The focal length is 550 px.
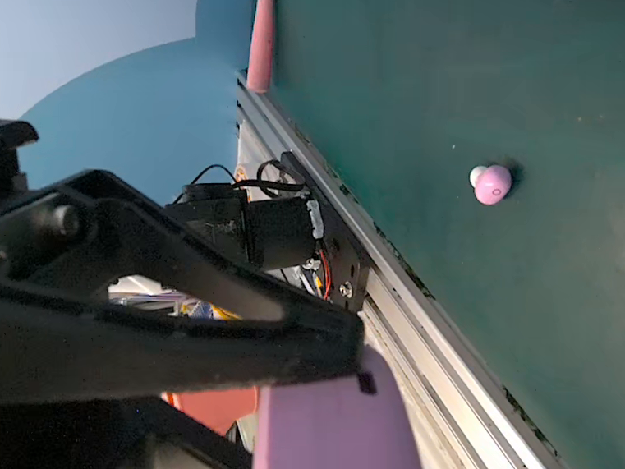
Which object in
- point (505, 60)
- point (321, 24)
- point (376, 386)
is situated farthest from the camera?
point (321, 24)

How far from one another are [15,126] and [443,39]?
25.6 cm

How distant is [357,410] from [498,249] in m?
0.23

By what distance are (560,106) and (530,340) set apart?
11.2 cm

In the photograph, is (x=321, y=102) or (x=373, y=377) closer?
(x=373, y=377)

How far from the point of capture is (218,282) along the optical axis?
0.397 ft

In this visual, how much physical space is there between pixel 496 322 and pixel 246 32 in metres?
0.55

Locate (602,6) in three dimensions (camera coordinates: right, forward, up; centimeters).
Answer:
(12.0, 22.2, 8.8)

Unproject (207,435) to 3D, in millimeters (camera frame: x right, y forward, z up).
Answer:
(-27, 146, -49)

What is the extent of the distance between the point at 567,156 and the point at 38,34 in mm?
632

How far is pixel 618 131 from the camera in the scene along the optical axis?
224 mm

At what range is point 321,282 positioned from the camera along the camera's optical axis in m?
0.53

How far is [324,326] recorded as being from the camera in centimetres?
10.3

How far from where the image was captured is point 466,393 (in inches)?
13.59

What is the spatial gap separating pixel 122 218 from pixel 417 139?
0.27m

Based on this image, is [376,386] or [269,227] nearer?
[376,386]

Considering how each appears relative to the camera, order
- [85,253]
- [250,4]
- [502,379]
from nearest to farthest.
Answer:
1. [85,253]
2. [502,379]
3. [250,4]

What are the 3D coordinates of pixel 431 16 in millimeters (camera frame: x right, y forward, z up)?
(73, 332, 125)

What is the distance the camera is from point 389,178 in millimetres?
403

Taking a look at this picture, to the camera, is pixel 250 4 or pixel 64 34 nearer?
pixel 64 34

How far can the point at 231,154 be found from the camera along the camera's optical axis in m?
0.82

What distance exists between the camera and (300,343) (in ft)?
0.32

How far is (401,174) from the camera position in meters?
0.39
